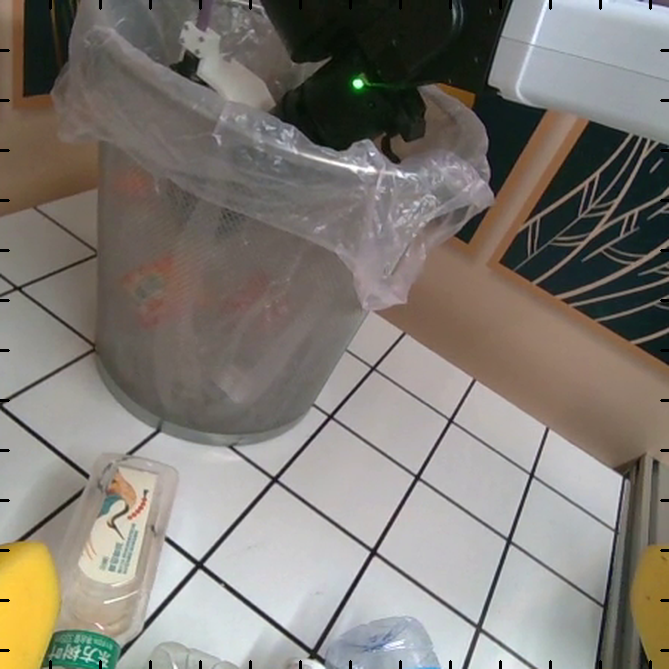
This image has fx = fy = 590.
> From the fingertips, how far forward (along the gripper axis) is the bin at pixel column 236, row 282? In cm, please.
29 centimeters.
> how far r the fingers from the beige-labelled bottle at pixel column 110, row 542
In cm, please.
29 centimeters.
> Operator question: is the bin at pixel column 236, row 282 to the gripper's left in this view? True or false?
True.
